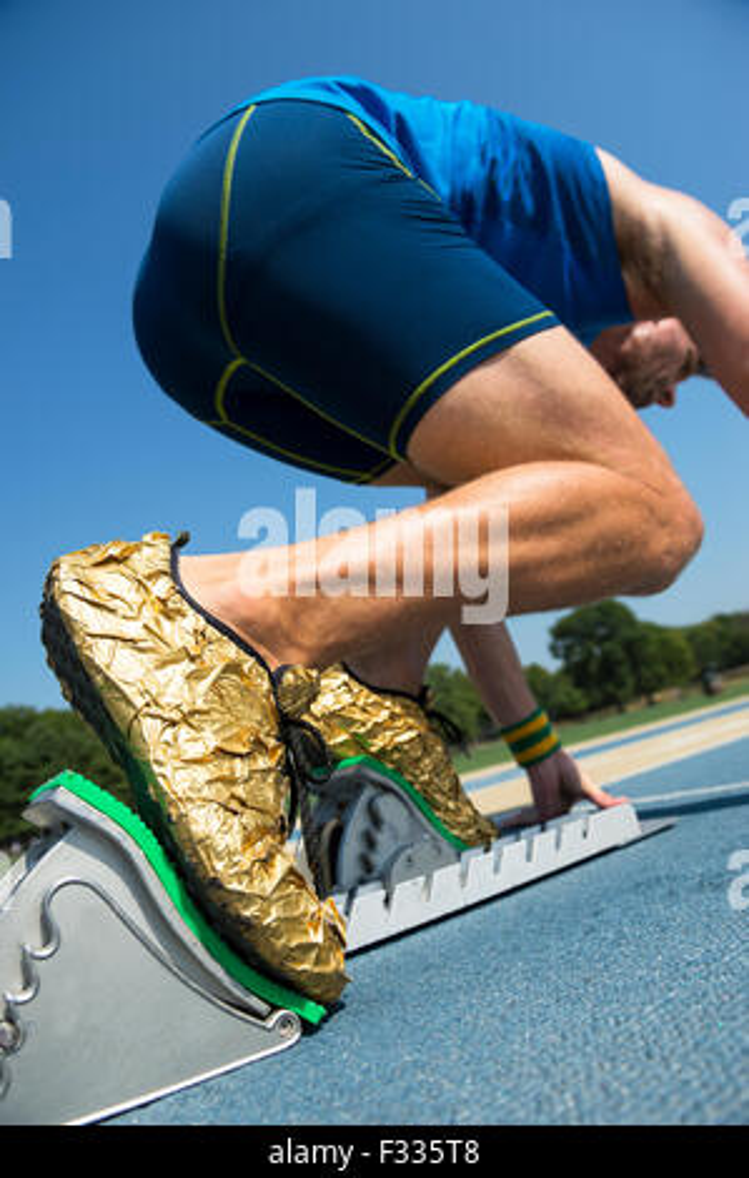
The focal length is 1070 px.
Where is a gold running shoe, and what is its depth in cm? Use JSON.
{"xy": [191, 748], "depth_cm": 65.8}
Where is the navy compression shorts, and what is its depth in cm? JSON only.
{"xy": [314, 291], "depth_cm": 82.3}
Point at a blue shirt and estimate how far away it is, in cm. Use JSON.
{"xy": [502, 189], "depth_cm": 96.6}
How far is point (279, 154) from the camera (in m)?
0.84
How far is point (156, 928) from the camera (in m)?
0.60
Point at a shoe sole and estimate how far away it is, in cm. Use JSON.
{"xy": [136, 780], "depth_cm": 64.4}
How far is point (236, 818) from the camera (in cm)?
65.2
